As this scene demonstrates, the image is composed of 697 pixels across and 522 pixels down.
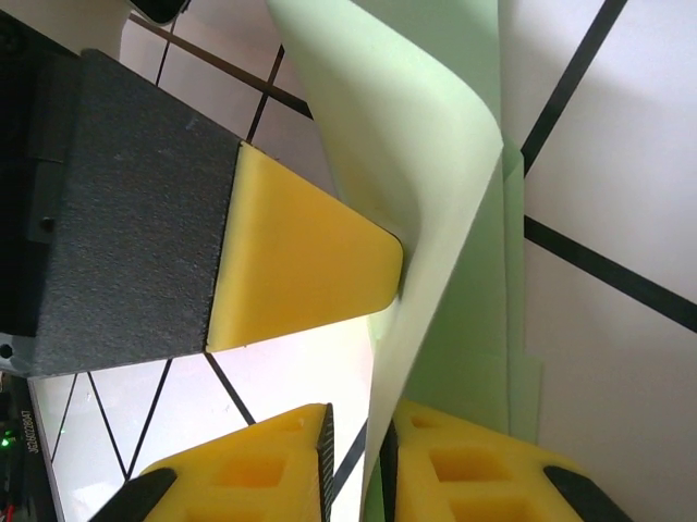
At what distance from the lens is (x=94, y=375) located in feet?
0.848

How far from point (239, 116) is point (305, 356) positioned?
9.6 cm

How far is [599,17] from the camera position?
3.18 inches

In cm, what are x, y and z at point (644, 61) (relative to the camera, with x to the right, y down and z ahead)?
(5.3, -3.6, 7.6)

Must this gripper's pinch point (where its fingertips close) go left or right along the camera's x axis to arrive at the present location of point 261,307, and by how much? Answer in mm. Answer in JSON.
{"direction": "left", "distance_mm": 16}

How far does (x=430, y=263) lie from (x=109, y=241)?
65 mm

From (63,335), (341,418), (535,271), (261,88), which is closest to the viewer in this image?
(63,335)

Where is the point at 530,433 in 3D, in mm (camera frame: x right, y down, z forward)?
(36, 33, 85)

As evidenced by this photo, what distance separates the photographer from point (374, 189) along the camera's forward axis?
0.380ft

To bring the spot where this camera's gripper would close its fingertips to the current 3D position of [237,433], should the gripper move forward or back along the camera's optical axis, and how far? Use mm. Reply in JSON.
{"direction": "back", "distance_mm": 18}

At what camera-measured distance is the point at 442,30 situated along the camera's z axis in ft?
0.338

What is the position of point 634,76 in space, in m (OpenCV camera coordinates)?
(0.051, -0.034, 0.076)

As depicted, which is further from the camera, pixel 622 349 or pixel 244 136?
pixel 244 136

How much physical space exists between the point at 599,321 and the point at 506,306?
0.017 m

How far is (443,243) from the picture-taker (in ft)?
0.319

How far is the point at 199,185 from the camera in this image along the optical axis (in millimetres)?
66

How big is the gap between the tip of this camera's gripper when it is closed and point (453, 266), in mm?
40

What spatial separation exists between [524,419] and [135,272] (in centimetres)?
7.7

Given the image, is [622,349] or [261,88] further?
[261,88]

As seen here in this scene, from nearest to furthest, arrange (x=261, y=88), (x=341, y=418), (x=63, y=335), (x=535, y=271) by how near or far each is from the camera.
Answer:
1. (x=63, y=335)
2. (x=535, y=271)
3. (x=341, y=418)
4. (x=261, y=88)

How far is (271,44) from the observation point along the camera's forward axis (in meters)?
0.154

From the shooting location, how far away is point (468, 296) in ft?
0.304

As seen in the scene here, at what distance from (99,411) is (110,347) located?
227 millimetres

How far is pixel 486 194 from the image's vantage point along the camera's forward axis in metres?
0.091

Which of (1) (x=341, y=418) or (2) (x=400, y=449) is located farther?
(1) (x=341, y=418)

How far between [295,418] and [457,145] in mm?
67

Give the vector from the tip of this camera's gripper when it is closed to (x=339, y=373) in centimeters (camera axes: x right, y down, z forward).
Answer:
(-0.5, -0.4, 2.8)
